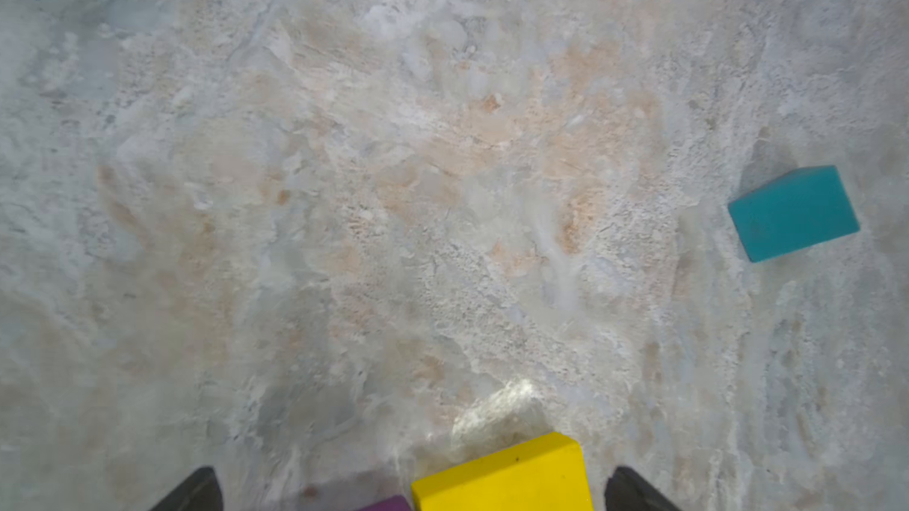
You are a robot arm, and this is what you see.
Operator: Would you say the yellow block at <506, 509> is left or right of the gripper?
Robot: Right
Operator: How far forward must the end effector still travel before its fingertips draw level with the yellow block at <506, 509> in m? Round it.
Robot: ~0.02 meters
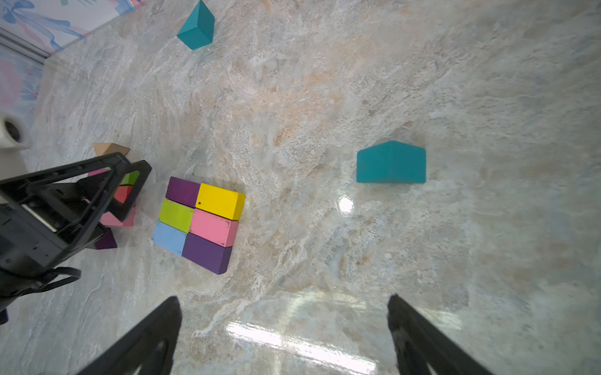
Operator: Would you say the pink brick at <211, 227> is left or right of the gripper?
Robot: Left
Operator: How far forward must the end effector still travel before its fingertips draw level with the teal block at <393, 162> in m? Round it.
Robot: ~0.10 meters
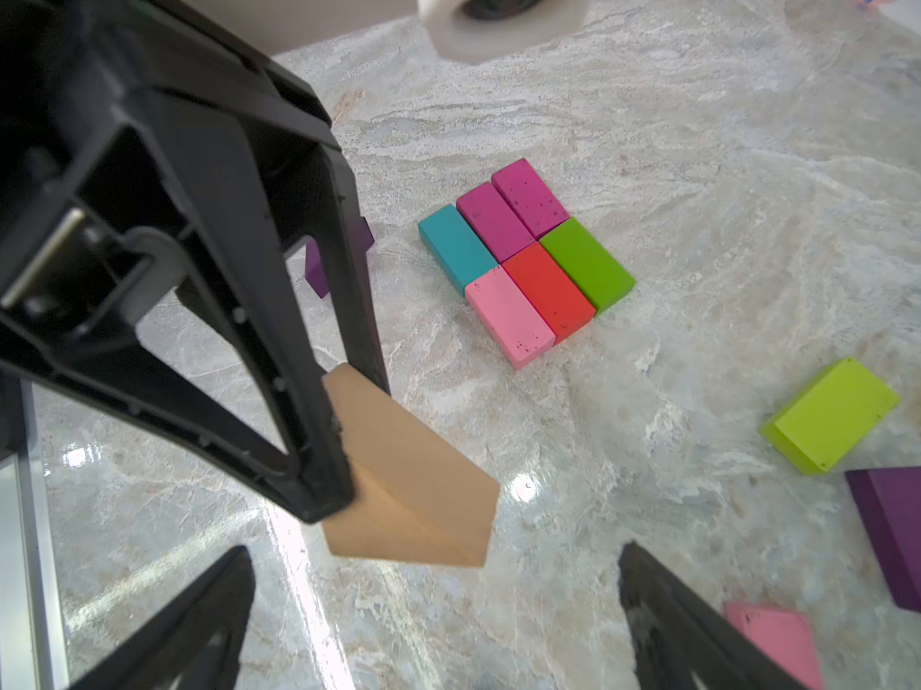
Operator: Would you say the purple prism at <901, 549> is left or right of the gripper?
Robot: Right
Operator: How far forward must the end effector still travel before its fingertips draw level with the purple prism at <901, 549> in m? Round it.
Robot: ~0.06 meters
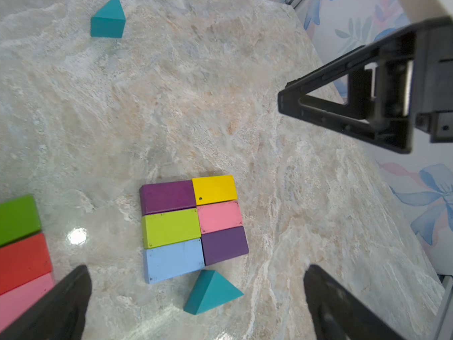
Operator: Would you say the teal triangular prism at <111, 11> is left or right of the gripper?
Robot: Left
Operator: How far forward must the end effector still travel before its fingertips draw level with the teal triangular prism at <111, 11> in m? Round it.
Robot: ~0.26 meters
